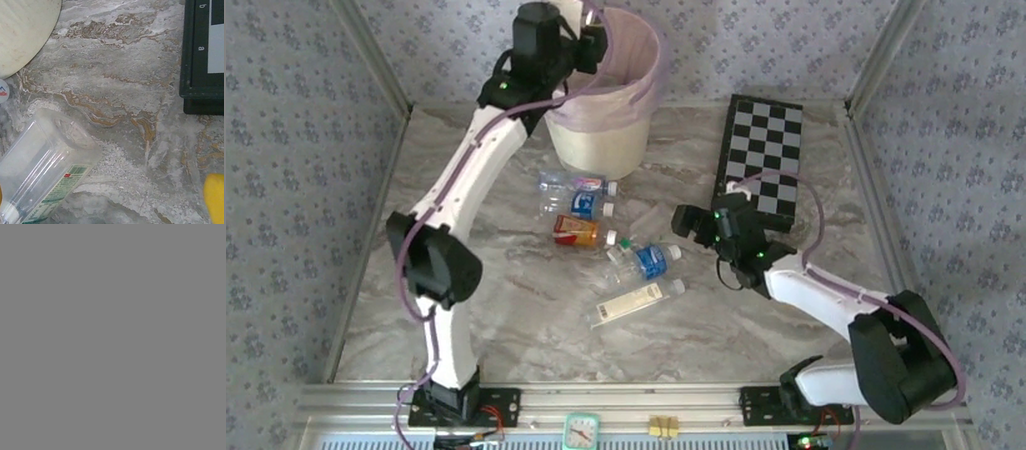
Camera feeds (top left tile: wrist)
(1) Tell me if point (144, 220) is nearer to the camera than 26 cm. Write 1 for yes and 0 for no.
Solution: 1
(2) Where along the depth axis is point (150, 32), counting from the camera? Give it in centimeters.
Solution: The distance between the lens and point (150, 32) is 22.7 cm.
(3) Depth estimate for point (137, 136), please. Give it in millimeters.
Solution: From where the picture was taken, point (137, 136) is about 196 mm away.
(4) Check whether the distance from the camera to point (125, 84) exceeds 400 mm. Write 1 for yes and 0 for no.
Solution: 0
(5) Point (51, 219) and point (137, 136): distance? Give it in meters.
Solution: The distance of point (51, 219) from point (137, 136) is about 0.118 m.
